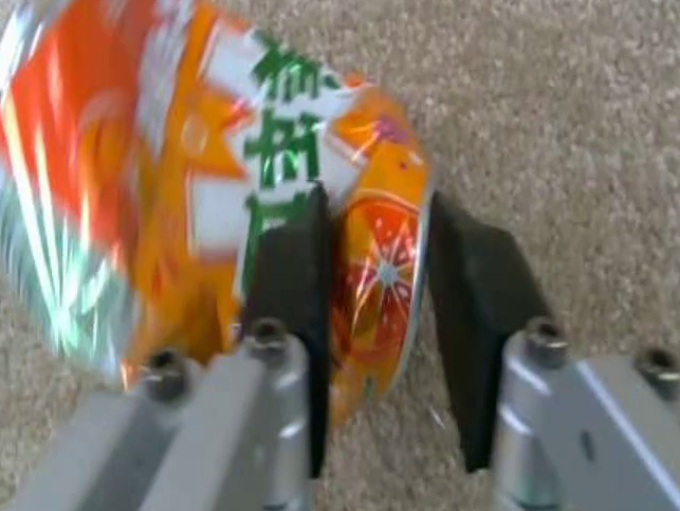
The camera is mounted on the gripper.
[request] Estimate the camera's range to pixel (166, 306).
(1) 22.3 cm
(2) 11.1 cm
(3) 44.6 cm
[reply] (2) 11.1 cm
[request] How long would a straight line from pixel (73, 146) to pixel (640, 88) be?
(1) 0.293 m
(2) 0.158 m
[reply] (2) 0.158 m
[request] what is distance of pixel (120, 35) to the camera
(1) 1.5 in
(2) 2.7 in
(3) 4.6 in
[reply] (3) 4.6 in
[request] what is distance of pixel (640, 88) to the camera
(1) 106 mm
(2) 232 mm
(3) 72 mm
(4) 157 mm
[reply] (4) 157 mm
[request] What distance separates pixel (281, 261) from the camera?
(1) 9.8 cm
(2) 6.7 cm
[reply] (1) 9.8 cm
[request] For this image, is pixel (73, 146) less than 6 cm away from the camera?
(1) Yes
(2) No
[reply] (2) No
